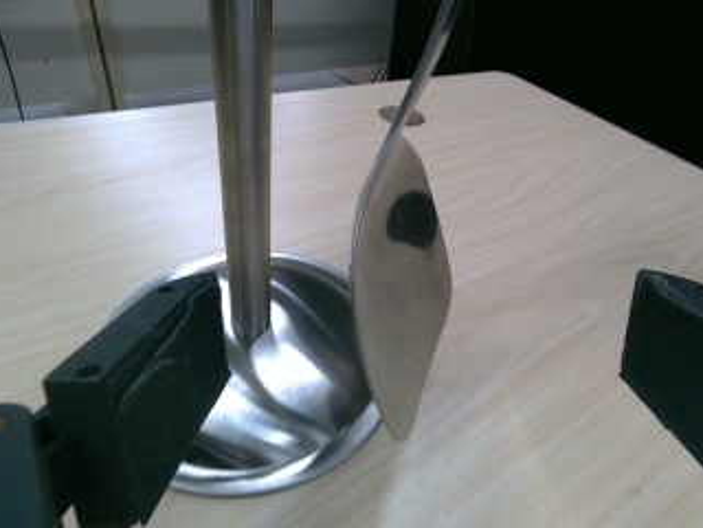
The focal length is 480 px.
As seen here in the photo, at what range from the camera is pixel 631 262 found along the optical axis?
0.340 metres

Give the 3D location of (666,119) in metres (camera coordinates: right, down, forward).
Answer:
(0.713, -0.326, 1.033)

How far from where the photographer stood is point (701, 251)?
0.364 m

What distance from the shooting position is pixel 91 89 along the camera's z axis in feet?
4.179

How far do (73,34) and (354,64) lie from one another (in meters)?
0.885

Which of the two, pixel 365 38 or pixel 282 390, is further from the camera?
pixel 365 38

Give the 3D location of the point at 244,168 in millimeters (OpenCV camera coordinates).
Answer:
(-37, -33, 168)

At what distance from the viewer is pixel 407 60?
1.385m

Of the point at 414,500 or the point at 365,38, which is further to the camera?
the point at 365,38

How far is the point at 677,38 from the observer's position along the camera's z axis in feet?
3.177

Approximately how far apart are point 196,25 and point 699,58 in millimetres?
1252

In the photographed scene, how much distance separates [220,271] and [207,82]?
4.489 ft

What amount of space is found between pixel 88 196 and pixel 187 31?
4.024ft

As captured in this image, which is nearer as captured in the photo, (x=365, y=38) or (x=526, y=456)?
(x=526, y=456)

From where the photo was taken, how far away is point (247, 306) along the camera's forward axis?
0.217 metres

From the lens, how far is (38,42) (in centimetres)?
115.7

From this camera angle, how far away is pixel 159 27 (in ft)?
4.294

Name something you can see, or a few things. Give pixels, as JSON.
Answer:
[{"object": "metal spatula", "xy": [403, 293]}]
